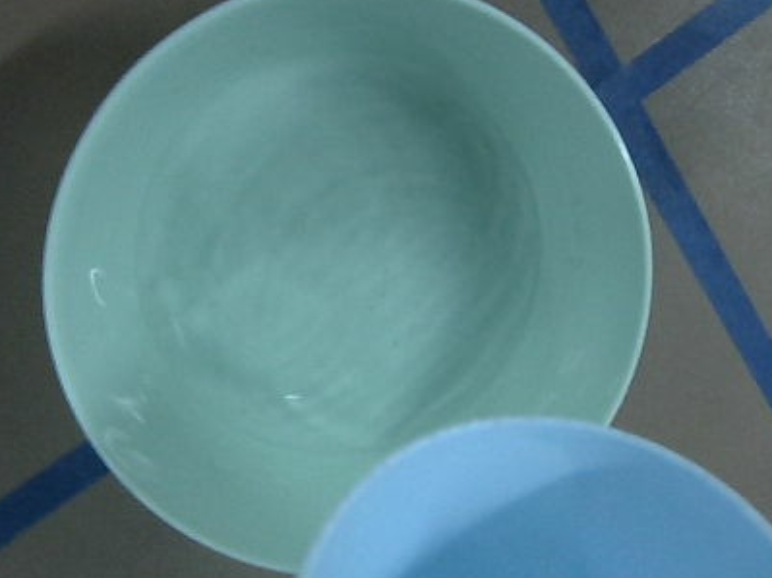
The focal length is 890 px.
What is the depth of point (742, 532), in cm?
14.0
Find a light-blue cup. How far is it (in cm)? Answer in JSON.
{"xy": [625, 557], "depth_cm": 15.2}
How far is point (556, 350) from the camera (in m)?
0.207
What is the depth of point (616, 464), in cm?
14.5
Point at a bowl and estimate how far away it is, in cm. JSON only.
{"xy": [351, 227], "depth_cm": 21.2}
